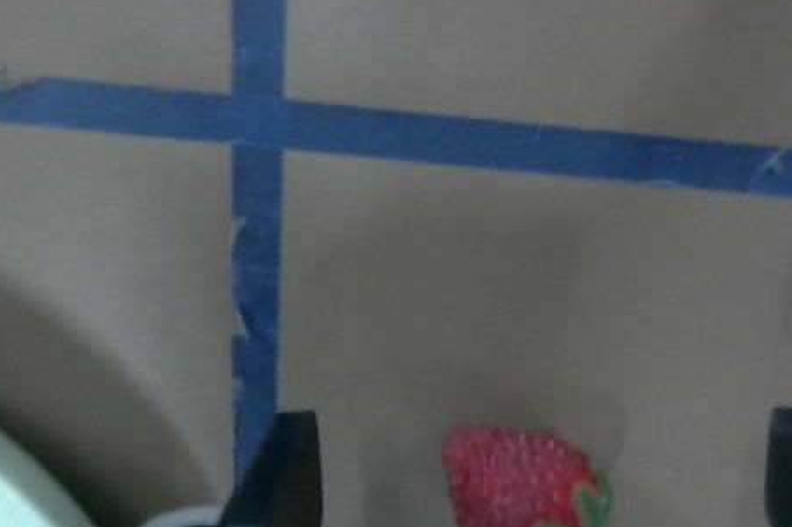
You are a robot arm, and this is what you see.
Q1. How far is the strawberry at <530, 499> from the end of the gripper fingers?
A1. The fingertips are 0.015 m from the strawberry at <530, 499>.

